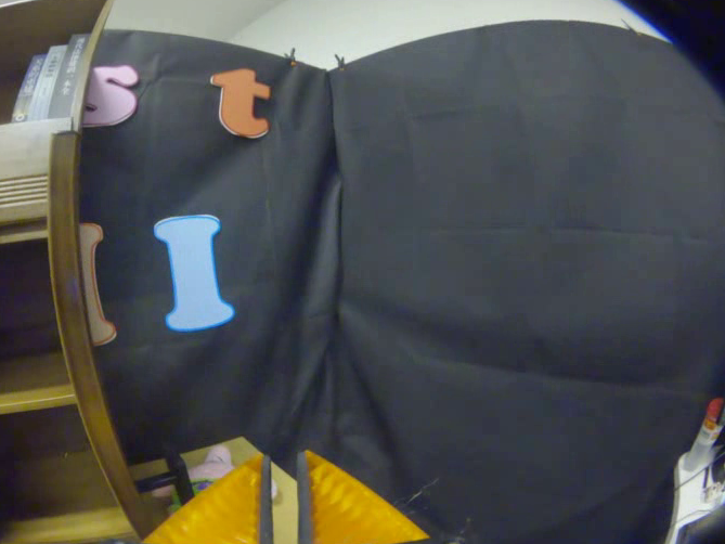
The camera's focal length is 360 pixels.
Between the spot at (x=573, y=316) and the spot at (x=250, y=295), the one that comes first in depth is the spot at (x=573, y=316).
Measured from the camera, the spot at (x=400, y=332) is 36 in away.
Between the spot at (x=37, y=430) and the spot at (x=232, y=360), the one that comes first in depth is the spot at (x=37, y=430).
The estimated depth of the spot at (x=46, y=424) from the camera is 17 in.
The spot at (x=59, y=529) has a depth from the camera of 9 in.
